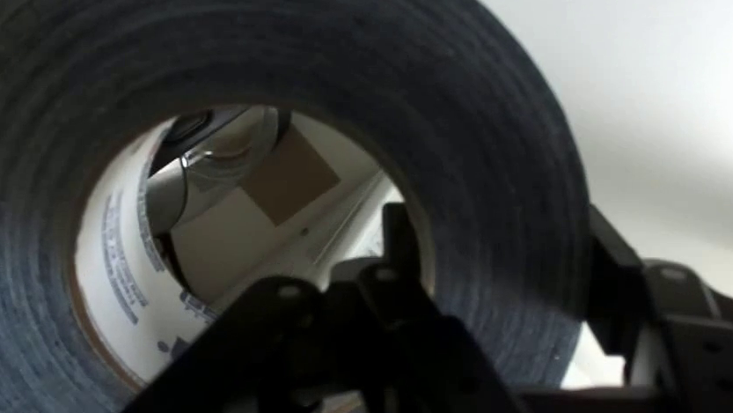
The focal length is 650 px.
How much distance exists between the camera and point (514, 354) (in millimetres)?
149

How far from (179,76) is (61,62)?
0.022m

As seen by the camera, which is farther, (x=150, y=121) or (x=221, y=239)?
(x=221, y=239)

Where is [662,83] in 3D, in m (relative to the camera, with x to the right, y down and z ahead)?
(0.221, -0.092, 0.479)

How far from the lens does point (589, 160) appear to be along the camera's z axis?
53.1 cm

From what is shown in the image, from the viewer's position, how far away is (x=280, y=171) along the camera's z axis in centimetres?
65.0

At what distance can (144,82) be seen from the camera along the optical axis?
126 millimetres

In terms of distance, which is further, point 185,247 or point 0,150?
point 185,247

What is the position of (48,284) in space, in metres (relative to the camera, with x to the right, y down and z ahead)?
(-0.068, 0.017, 0.140)

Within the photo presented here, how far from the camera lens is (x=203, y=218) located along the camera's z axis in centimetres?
72.9

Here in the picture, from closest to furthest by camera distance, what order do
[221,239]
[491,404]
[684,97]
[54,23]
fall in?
1. [491,404]
2. [54,23]
3. [684,97]
4. [221,239]

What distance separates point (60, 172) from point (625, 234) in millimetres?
508

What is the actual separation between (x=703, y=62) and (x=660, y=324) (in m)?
0.427

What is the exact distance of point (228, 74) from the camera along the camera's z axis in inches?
4.96

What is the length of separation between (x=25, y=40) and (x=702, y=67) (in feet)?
1.527

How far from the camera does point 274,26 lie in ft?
0.403

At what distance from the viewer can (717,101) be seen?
47.1 cm

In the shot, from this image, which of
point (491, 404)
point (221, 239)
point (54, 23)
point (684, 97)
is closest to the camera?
point (491, 404)

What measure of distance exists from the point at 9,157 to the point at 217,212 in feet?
1.948

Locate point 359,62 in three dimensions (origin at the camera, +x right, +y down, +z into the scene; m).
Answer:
(-0.001, -0.029, 0.126)

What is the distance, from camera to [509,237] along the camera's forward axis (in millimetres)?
140

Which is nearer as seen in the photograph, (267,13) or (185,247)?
(267,13)
